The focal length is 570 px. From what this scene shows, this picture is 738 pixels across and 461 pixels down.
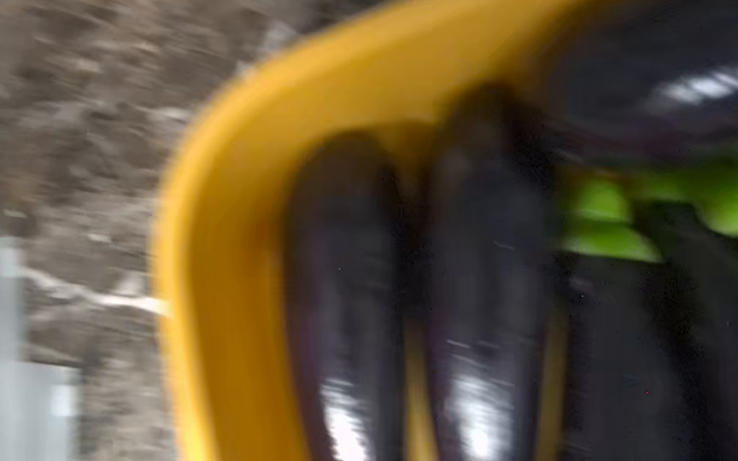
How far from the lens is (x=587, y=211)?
188mm

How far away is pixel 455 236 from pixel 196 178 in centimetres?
7.2

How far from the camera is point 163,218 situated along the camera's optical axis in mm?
150

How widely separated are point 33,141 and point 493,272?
0.651ft

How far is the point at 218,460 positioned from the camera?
0.15 metres

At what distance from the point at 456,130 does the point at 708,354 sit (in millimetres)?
82

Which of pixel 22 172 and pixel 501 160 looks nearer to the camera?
pixel 501 160

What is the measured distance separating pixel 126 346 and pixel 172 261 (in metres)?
0.09

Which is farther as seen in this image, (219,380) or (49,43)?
(49,43)

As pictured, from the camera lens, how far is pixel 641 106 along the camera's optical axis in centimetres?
14.6

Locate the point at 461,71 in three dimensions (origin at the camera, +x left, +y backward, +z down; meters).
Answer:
(-0.024, -0.175, -0.042)

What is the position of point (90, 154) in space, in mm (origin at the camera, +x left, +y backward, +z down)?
(121, -228, -30)

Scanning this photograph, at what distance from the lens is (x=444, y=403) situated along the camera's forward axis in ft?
0.55

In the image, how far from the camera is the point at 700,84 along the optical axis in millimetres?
144

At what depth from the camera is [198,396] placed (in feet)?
0.48

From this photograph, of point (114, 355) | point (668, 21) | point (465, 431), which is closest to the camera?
point (668, 21)

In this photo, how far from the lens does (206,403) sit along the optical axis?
0.485 ft
